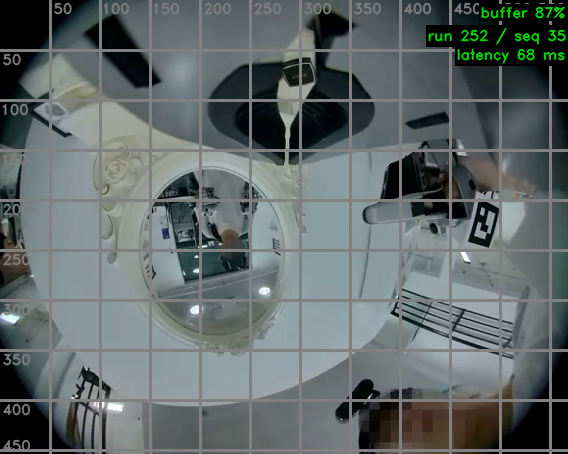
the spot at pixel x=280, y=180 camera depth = 416 millimetres
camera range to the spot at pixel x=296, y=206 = 462 millimetres
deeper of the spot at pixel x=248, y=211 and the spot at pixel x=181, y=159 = The spot at pixel x=248, y=211
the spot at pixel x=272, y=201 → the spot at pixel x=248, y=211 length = 85 millimetres
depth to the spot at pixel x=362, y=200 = 775 millimetres
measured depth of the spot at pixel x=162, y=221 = 288 millimetres
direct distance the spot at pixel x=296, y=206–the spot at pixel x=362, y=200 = 565 millimetres
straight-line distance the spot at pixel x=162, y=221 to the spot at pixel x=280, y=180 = 366 millimetres
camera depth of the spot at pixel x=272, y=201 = 422 millimetres
